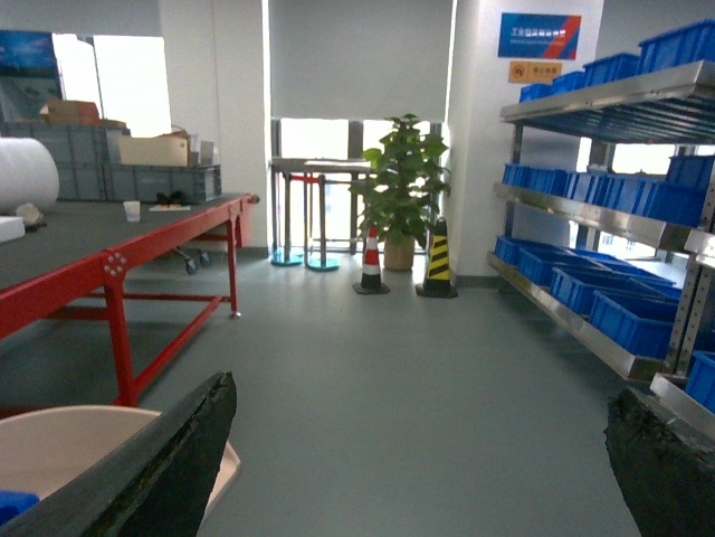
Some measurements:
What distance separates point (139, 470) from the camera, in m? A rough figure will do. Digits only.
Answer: 0.07
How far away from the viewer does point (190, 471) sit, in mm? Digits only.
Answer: 81
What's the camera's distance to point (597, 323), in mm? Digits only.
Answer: 2178
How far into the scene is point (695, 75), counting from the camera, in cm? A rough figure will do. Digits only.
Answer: 155
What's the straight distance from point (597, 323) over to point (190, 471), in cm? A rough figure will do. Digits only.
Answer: 241
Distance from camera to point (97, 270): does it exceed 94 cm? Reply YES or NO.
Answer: YES
